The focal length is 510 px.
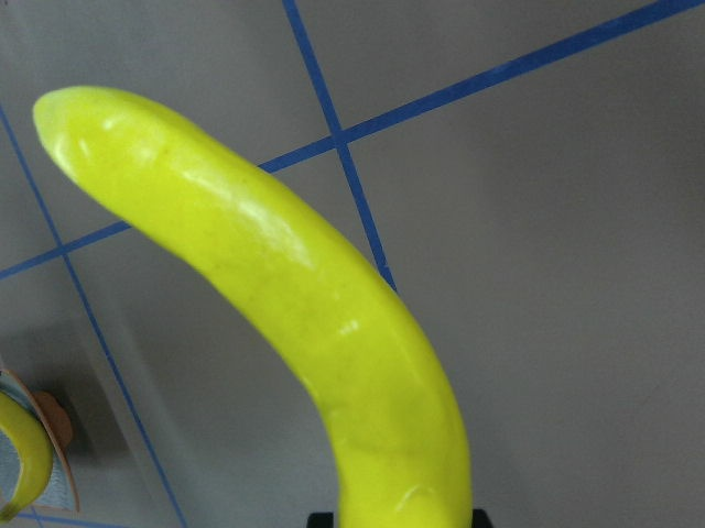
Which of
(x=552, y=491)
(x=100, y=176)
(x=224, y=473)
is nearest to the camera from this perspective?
(x=100, y=176)

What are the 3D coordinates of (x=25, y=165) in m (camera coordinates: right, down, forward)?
(-0.372, -0.110, 0.576)

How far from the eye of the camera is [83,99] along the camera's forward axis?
0.132 m

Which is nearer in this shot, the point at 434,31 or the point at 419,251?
the point at 434,31

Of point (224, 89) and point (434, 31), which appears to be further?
point (224, 89)

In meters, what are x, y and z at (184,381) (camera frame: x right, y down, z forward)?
(-0.187, 0.132, 0.564)

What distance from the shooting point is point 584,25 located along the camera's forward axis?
0.960ft

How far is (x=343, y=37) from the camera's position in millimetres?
360

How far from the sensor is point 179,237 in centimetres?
12.5

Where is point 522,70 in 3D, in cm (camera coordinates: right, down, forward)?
(10.5, -11.9, 31.4)

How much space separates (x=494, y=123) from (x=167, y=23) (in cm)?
28.6

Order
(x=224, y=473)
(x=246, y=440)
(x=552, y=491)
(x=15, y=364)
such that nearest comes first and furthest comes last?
(x=552, y=491), (x=246, y=440), (x=224, y=473), (x=15, y=364)

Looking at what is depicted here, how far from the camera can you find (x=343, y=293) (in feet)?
0.393

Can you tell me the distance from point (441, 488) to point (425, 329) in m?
0.285

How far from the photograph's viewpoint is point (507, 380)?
383 mm

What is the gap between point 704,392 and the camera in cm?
32.2

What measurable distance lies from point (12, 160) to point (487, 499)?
61.7 centimetres

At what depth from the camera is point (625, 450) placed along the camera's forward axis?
0.358 metres

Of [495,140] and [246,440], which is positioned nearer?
[495,140]

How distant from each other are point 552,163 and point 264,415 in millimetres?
367

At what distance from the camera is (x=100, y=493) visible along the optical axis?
736mm

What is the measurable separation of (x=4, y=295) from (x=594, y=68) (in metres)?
0.745

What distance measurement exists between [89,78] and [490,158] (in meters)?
0.389
